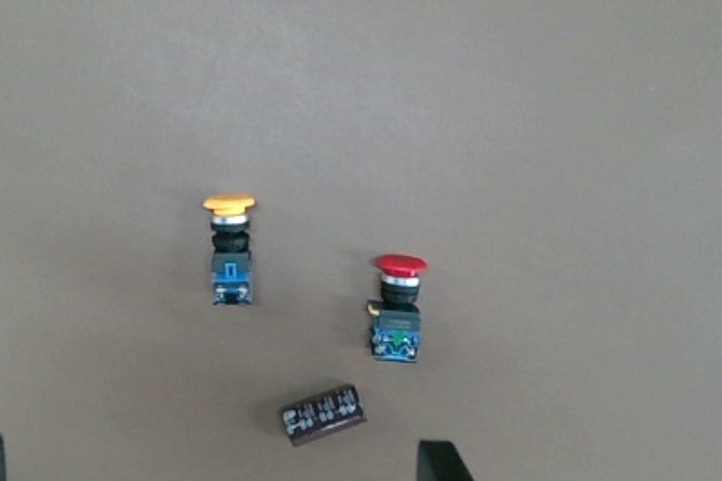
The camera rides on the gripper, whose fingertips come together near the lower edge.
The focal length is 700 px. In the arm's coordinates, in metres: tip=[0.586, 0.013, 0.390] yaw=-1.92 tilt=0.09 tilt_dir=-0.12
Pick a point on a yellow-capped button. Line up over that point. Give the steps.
Yellow-capped button: at (231, 249)
Spot straight below the gripper: (256, 263)
Error right in the image: about -0.018 m
Error up in the image: about 0.014 m
Image right, in the arm's axes = (cos(yaw), sin(yaw)) = (cos(-1.92), sin(-1.92)) = (-0.342, -0.940)
Image up, in the arm's axes = (-sin(yaw), cos(yaw)) = (0.940, -0.342)
Move = error right * image right + error up * image up = -0.018 * (-0.342, -0.940) + 0.014 * (0.940, -0.342) = (0.019, 0.012) m
New position = tip + move = (0.586, 0.013) + (0.019, 0.012) = (0.605, 0.025) m
Length of the move = sqrt(0.019^2 + 0.012^2) = 0.022 m
Lined up already (within 0.02 m)? 0.022 >= 0.02, so no
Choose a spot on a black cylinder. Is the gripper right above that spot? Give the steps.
Black cylinder: at (325, 411)
Spot straight below the gripper: (256, 263)
Error right in the image: about 0.051 m
Error up in the image: about -0.111 m
Image right, in the arm's axes = (cos(yaw), sin(yaw)) = (cos(-1.92), sin(-1.92)) = (-0.342, -0.940)
Image up, in the arm's axes = (-sin(yaw), cos(yaw)) = (0.940, -0.342)
Move = error right * image right + error up * image up = 0.051 * (-0.342, -0.940) + (-0.111) * (0.940, -0.342) = (-0.122, -0.010) m
New position = tip + move = (0.586, 0.013) + (-0.122, -0.010) = (0.464, 0.003) m
Length of the move = sqrt((-0.122)^2 + (-0.010)^2) = 0.122 m
Lined up (within 0.02 m)? 0.122 >= 0.02, so no
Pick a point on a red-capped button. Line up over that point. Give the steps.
Red-capped button: at (396, 305)
Spot straight below the gripper: (256, 263)
Error right in the image: about 0.107 m
Error up in the image: about -0.033 m
Image right, in the arm's axes = (cos(yaw), sin(yaw)) = (cos(-1.92), sin(-1.92)) = (-0.342, -0.940)
Image up, in the arm's axes = (-sin(yaw), cos(yaw)) = (0.940, -0.342)
Move = error right * image right + error up * image up = 0.107 * (-0.342, -0.940) + (-0.033) * (0.940, -0.342) = (-0.068, -0.089) m
New position = tip + move = (0.586, 0.013) + (-0.068, -0.089) = (0.518, -0.076) m
Length of the move = sqrt((-0.068)^2 + (-0.089)^2) = 0.112 m
Lined up already (within 0.02 m)? 0.112 >= 0.02, so no
